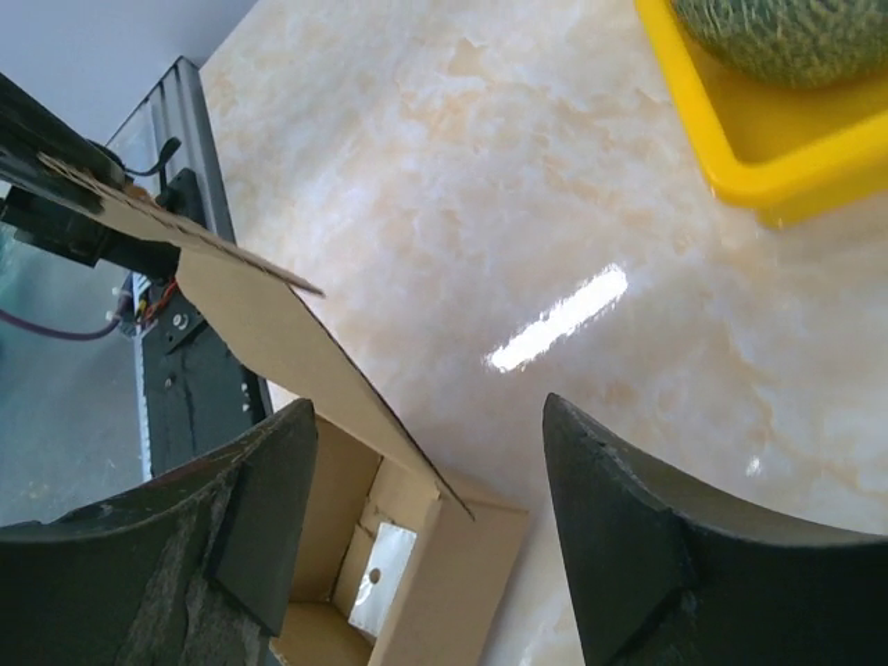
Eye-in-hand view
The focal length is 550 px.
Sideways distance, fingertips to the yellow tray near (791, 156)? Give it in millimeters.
right by 120
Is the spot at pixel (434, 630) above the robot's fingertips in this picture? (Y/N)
N
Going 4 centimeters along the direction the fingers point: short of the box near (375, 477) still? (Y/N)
Y
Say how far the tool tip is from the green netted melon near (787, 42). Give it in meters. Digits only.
0.180
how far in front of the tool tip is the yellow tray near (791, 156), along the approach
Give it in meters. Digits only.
0.081
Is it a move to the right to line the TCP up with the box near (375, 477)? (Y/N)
N
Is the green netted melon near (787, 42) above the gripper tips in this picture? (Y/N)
Y
